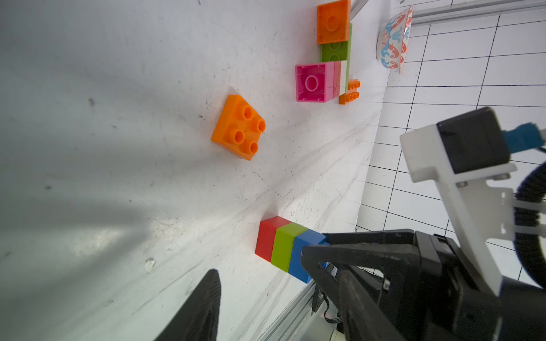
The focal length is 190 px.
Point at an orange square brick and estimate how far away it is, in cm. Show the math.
Pixel: (239, 129)
Endpoints: (231, 151), (250, 105)
Span in the image = sqrt((250 - 231)**2 + (151 - 105)**2) = 50 px
Actual span ~ 3.0 cm
Distance = focal length * actual span / span in the image = 190 * 3.0 / 50 = 11.4 cm
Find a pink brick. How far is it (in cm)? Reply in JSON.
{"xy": [315, 84], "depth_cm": 18.1}
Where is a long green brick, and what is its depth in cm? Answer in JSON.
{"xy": [287, 232], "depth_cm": 16.9}
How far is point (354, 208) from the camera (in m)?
0.605
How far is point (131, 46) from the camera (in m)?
0.076
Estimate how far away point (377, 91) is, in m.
0.525
